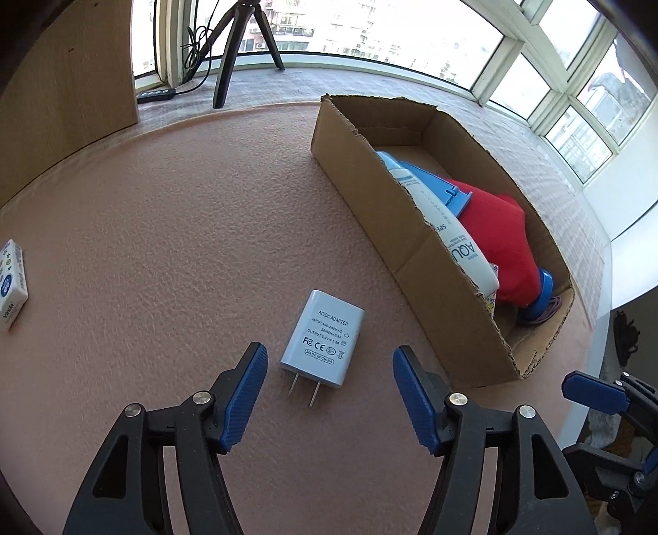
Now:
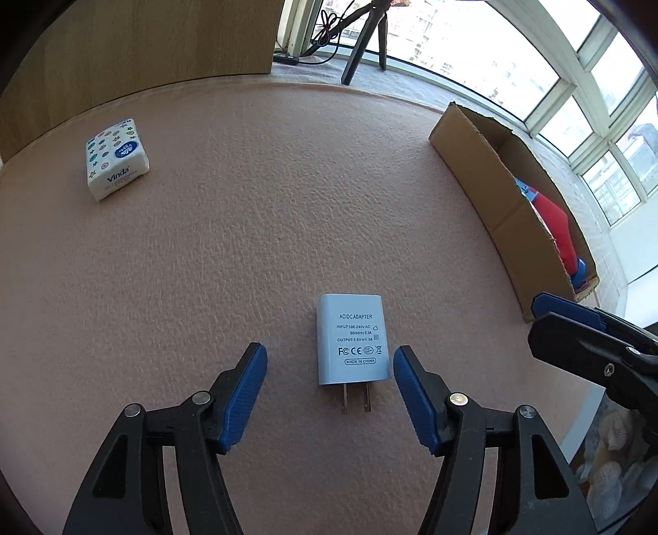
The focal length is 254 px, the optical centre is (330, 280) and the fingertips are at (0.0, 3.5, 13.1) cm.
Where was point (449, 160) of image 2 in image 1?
[333, 177]
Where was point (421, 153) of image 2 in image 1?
[293, 179]
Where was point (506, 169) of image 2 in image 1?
[400, 184]
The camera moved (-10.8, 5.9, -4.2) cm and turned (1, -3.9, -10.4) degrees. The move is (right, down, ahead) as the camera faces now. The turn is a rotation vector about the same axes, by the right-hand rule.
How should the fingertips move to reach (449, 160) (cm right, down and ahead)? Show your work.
Match in image 1: (333, 177)
Lens distortion: too large to triangulate
Estimated depth ≈ 25.4 cm
Right of the camera ≈ 14.2 cm
Down from the camera ≈ -14.3 cm
From the fingertips = (right, down, depth) - fingertips = (14.2, -14.3, 25.4) - (0.0, 3.5, 13.1) = (14.2, -17.8, 12.3) cm
Would closing now pinch that exact spot? no
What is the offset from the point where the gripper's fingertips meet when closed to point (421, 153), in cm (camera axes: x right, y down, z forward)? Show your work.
Match in image 1: (293, 179)
Lens distortion: too large to triangulate
Estimated depth ≈ 25.6 cm
Right of the camera ≈ 10.7 cm
Down from the camera ≈ -14.9 cm
From the fingertips = (right, down, depth) - fingertips = (10.7, -14.9, 25.6) - (0.0, 3.5, 13.1) = (10.7, -18.4, 12.5) cm
Would closing now pinch that exact spot? no
